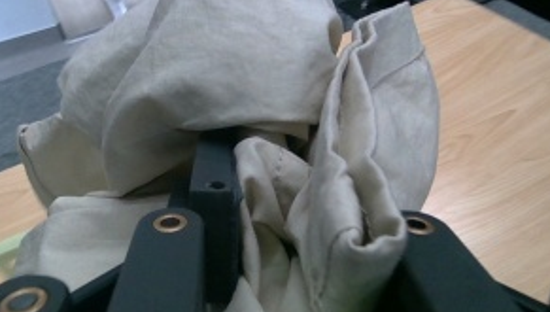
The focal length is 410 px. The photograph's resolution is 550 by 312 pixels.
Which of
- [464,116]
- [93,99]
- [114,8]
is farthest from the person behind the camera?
[114,8]

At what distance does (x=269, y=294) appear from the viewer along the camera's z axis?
0.296 ft

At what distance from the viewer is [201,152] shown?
0.300 ft

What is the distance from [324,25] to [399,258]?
0.221 feet

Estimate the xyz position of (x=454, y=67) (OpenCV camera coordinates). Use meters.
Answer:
(0.221, -0.111, 0.527)

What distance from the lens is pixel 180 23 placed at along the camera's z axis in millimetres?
105

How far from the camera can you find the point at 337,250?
0.237 feet

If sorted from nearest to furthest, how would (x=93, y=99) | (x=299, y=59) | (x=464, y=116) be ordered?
(x=299, y=59), (x=93, y=99), (x=464, y=116)

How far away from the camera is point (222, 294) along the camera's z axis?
8.2 cm

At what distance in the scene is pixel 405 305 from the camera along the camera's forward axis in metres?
0.069

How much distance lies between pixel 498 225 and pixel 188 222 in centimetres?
38.1

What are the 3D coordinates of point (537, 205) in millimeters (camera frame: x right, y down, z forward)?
(239, 44, 401)

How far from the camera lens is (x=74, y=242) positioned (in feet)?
0.339

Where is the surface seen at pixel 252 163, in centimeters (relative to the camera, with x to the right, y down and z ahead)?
(-0.5, 0.2, 9.2)

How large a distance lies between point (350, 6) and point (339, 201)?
5.585 feet

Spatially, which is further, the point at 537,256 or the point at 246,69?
the point at 537,256

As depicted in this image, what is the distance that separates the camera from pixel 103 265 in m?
0.097

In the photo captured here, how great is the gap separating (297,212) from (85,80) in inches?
4.01

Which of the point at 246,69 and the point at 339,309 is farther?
the point at 246,69

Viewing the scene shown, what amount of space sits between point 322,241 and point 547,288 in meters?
0.355

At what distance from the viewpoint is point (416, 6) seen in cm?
61.4

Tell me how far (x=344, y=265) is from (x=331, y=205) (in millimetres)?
11

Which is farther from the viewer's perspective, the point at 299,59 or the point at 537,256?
the point at 537,256
